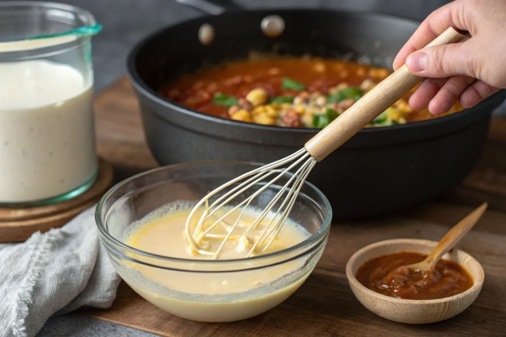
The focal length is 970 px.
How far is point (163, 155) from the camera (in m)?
0.849
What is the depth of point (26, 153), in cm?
78.9
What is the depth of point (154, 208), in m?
0.763
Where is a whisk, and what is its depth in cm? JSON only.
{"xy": [296, 165], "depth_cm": 71.3}
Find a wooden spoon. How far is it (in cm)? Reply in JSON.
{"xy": [450, 239], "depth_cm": 71.9}
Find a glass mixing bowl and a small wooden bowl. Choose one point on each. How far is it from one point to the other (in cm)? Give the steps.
Glass mixing bowl: pixel (204, 271), depth ≈ 63.0 cm
Small wooden bowl: pixel (414, 306), depth ≈ 66.8 cm
Gap across the image ≈ 14.4 cm
Depth gap = 66.8 - 63.0 = 3.8 cm
Distance = √(gap across the image² + depth gap²) = √(14.4² + 3.8²) = 14.9 cm
